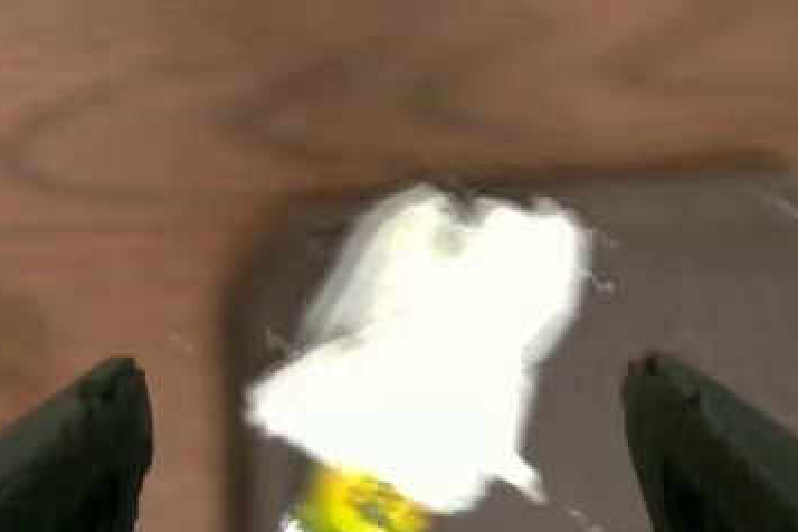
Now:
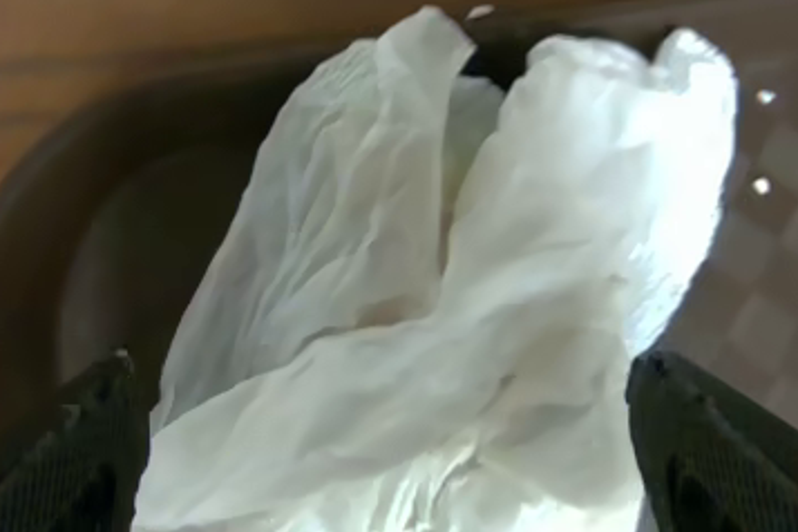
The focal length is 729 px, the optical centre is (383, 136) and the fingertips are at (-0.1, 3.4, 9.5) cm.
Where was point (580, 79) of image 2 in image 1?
[493, 212]
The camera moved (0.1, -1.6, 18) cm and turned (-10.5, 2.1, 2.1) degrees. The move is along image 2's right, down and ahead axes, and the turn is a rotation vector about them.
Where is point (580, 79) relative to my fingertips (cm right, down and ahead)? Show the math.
In image 1: (493, 212)
Lens distortion: small
Corrected for the turn = (493, 212) rotated by (10.5, -2.1, -2.1) degrees = (466, 74)
Shift in x = 466 - 580 = -114 px
Pixels from centre = 466 - 383 = 83 px
Depth = (focal length · move right - pixels from centre · move ahead) / shift = (729 · 0.1 - 83 · 18) / (-114) = (72.9 - 1494) / (-114) = -1421.1 / (-114) = 12.5 cm
Right of the camera = (x - centre x) · depth / focal length = (580 - 383) · 12.5 / 729 = 3.4 cm
Down from the camera = (y - centre y) · depth / focal length = (79 - 136) · 12.5 / 729 = -1.0 cm
From the fingertips = (right, down, depth) - fingertips = (3.4, -1.0, 12.5) - (-0.1, 3.4, 9.5) = (3.5, -4.4, 3.0) cm
Between the fingers? no
